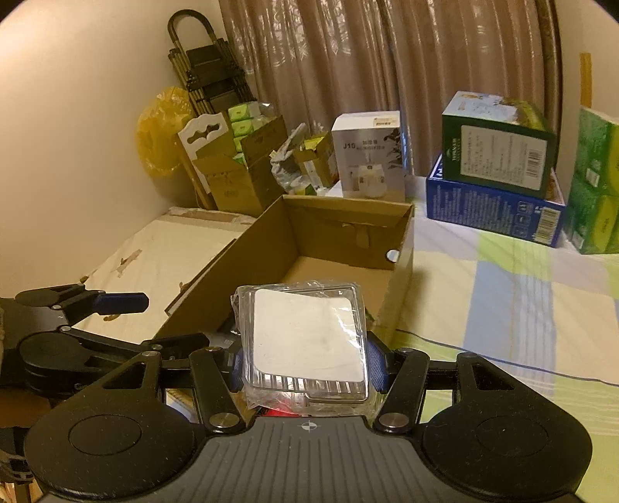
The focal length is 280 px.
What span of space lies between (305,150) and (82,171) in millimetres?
1137

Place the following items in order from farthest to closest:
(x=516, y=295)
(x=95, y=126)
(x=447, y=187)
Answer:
(x=95, y=126)
(x=447, y=187)
(x=516, y=295)

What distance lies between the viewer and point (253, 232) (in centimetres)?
40.8

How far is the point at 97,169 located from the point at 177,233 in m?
0.588

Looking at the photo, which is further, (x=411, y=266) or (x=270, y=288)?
(x=411, y=266)

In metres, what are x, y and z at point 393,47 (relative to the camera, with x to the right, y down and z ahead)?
(0.406, -1.060, 1.045)

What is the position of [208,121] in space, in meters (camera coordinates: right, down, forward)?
(-0.535, -0.775, 1.331)

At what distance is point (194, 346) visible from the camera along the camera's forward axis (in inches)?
7.09

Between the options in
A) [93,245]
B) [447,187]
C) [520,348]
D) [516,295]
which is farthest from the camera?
[93,245]

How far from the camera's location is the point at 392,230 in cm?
39.7

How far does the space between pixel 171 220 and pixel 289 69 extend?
3.695 ft

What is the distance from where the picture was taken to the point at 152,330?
849 mm

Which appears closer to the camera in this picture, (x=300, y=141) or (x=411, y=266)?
(x=411, y=266)

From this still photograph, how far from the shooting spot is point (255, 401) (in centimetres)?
11.2

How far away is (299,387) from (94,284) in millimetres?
1506

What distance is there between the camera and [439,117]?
122.6cm

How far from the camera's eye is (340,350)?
12.3 cm

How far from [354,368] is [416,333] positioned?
0.916 ft

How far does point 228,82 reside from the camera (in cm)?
158.3

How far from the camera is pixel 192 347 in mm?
177

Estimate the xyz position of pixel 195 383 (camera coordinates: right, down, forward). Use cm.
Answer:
(-3.2, 3.3, 7.2)

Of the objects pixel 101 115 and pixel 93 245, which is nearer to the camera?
pixel 101 115

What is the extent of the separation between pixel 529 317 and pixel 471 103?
1.328 feet
